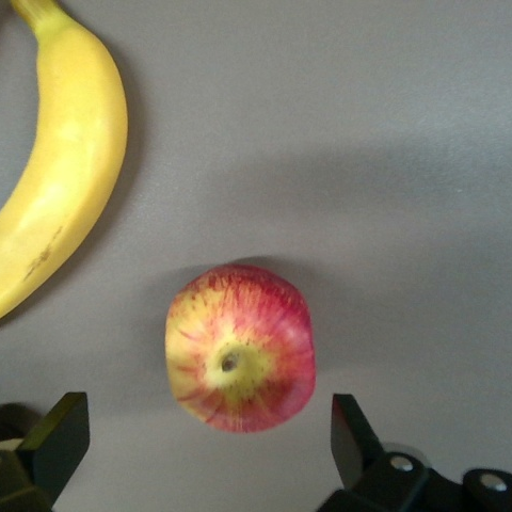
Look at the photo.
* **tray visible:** No.
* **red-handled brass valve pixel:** Red-handled brass valve not visible.
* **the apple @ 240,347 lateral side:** right
